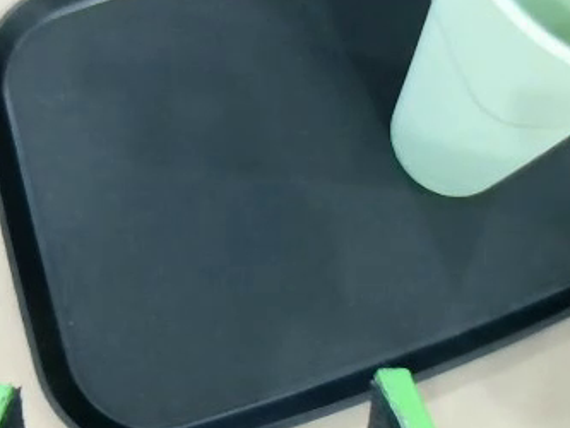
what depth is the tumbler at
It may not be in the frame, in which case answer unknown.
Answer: 16.2 cm
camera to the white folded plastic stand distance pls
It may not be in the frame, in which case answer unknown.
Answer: unknown
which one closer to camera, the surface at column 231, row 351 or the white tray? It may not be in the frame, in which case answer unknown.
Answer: unknown
